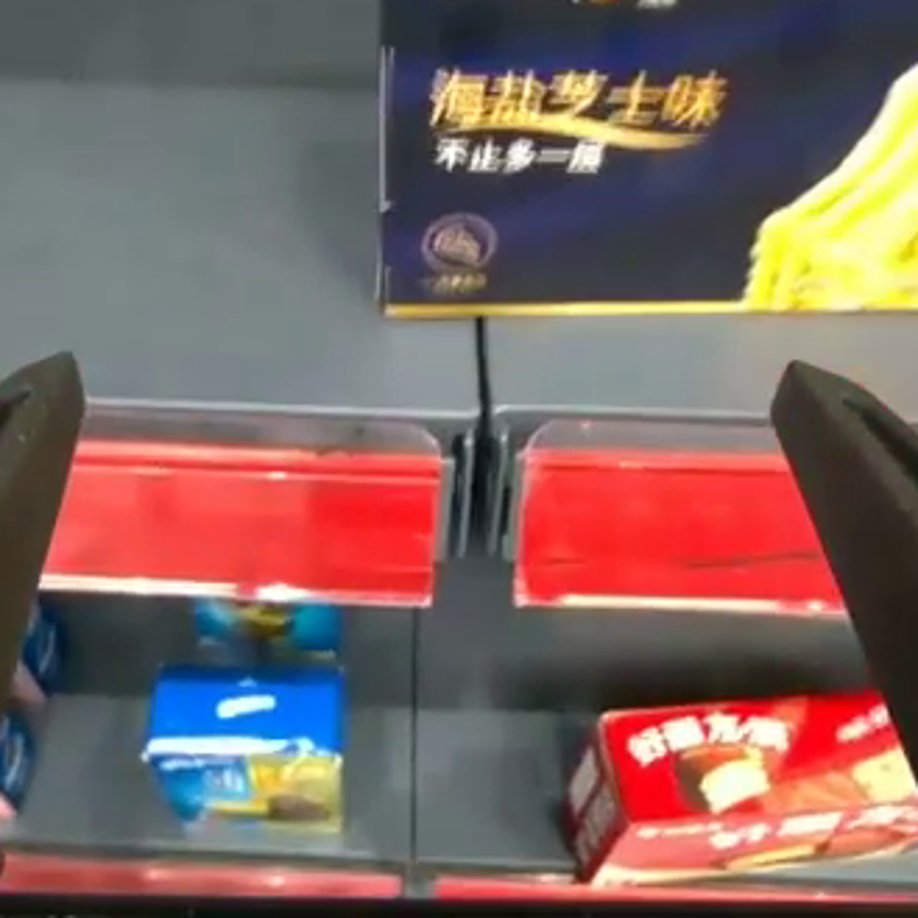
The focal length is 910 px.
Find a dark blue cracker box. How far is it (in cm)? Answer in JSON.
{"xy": [246, 724], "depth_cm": 44.1}
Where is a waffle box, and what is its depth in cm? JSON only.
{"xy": [738, 110], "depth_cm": 18.7}
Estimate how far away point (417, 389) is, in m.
0.219
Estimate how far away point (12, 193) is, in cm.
26.2
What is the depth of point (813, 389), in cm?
11.3
